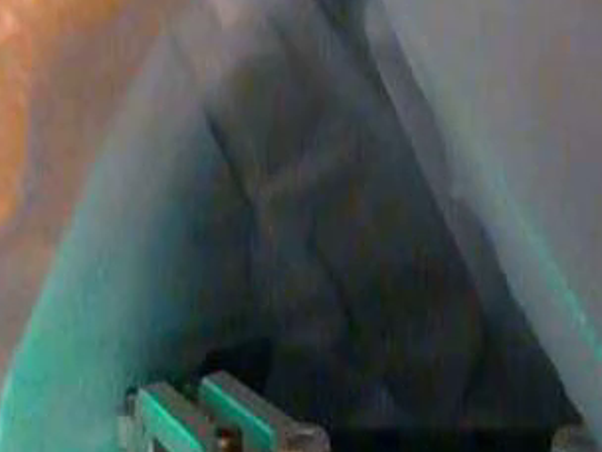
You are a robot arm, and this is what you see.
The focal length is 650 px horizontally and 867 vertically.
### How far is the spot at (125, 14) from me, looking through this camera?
602 mm.

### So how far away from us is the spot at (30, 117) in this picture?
590 mm.

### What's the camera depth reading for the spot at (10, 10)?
646 mm.

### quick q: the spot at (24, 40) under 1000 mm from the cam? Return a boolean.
True

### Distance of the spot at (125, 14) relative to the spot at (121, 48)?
29 mm.

